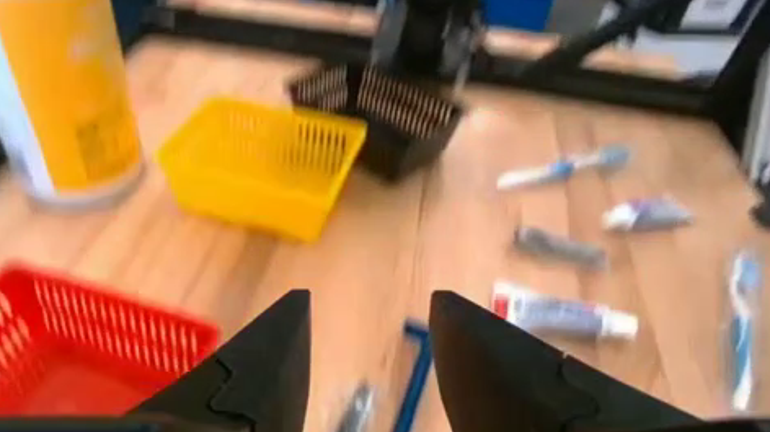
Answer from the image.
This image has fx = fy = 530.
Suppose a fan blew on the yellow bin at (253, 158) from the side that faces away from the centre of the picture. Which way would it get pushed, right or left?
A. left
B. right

B

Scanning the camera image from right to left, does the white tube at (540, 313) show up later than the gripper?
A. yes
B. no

B

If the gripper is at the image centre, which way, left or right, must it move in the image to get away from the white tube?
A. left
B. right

A

